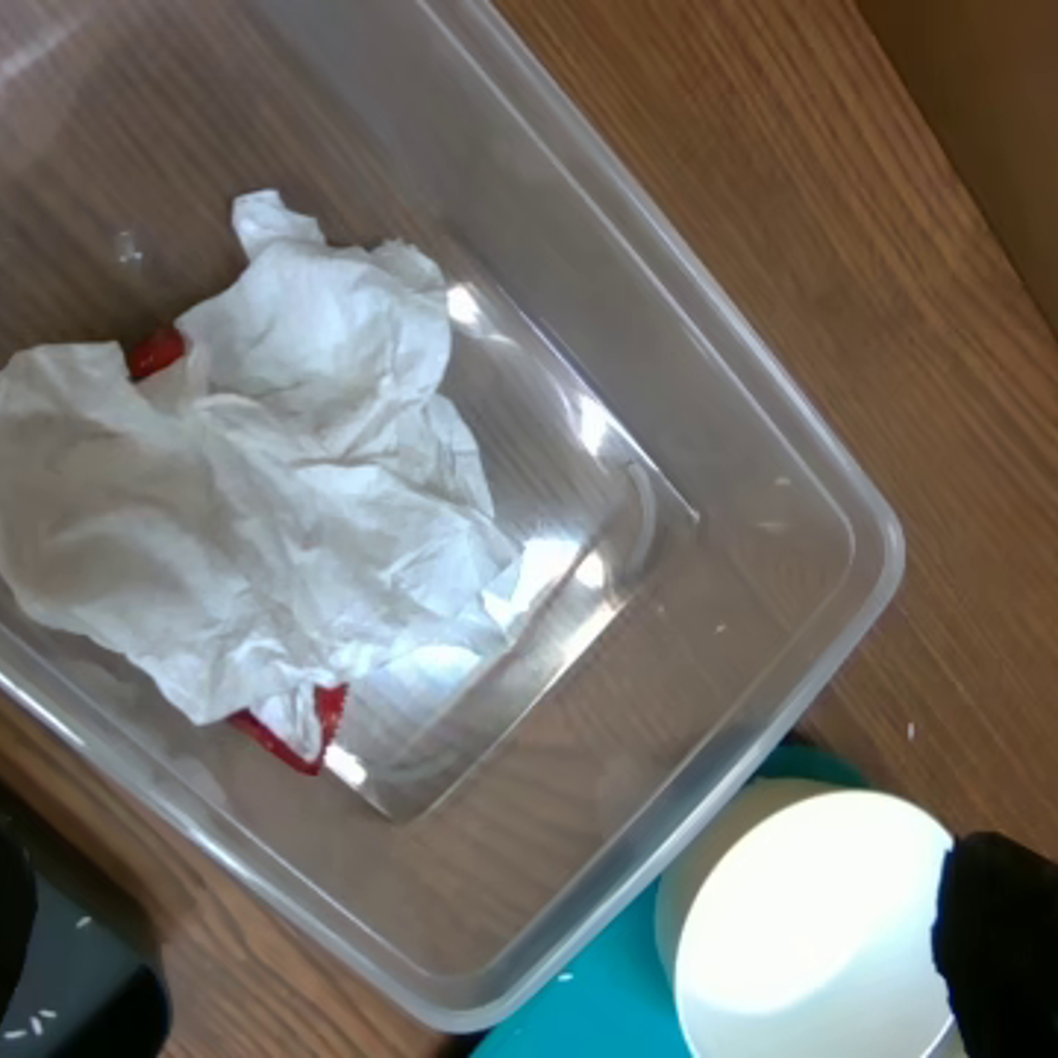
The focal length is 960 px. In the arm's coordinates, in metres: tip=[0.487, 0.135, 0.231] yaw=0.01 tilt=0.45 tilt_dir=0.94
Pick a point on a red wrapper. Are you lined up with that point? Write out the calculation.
Red wrapper: pixel (295, 730)
Where the gripper would land: (304, 585)
Error right in the image ≈ -0.002 m
Error up in the image ≈ -0.042 m
Image right, in the arm's axes = (cos(yaw), sin(yaw)) = (cos(0.01), sin(0.01)) = (1.000, 0.010)
Image up, in the arm's axes = (-sin(yaw), cos(yaw)) = (-0.010, 1.000)
Move = error right × image right + error up × image up = -0.002 × (1.000, 0.010) + (-0.042) × (-0.010, 1.000) = (-0.002, -0.042) m
Target = tip + move = (0.487, 0.135) + (-0.002, -0.042) = (0.485, 0.093) m
Length of the move = √((-0.002)² + (-0.042)²) = 0.042 m
Lined up (within 0.02 m)? 0.042 ≥ 0.02, so no
